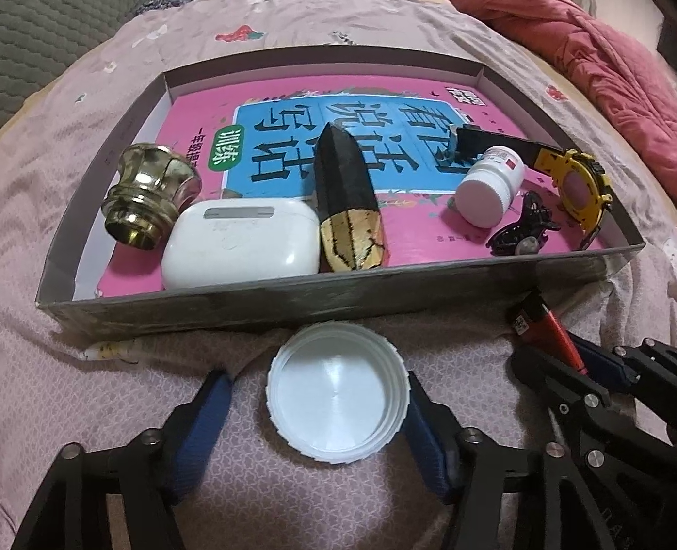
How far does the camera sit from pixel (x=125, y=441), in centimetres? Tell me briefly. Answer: Somewhere near 8.0 cm.
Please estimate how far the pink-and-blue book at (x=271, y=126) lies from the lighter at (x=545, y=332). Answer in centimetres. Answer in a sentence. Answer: That's roughly 18.9 cm.
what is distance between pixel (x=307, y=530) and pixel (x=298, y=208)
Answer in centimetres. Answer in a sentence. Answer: I get 11.6 cm.
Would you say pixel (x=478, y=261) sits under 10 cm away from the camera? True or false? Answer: True
